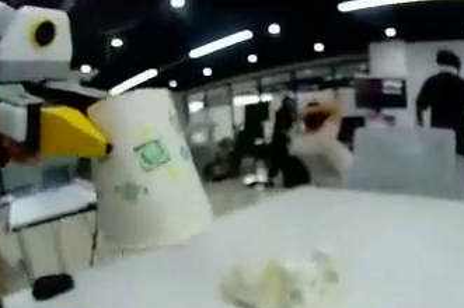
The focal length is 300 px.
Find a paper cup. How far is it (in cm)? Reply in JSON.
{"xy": [152, 196], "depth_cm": 15.0}
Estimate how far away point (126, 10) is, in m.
0.542
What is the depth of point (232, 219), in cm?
93.4
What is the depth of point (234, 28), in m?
4.310
